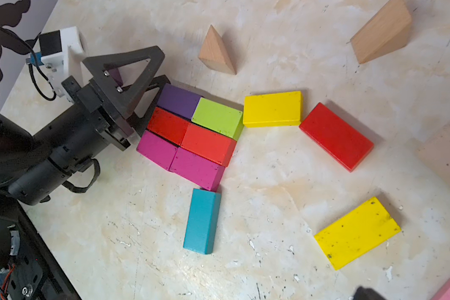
**For the brown triangle at <382, 35>, is its width over 2 cm?**
Yes

**Along its longest axis, how long is the yellow block at <366, 227>?**
6.0 cm end to end.

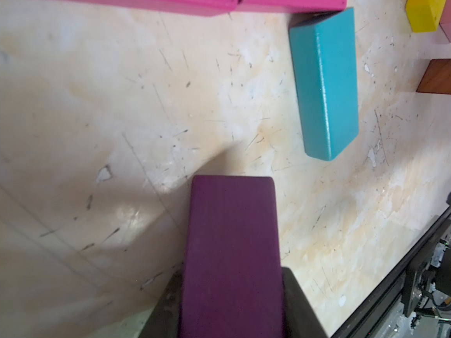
**Along its longest axis, how long is the teal block at <322, 39>?**
6.1 cm end to end.

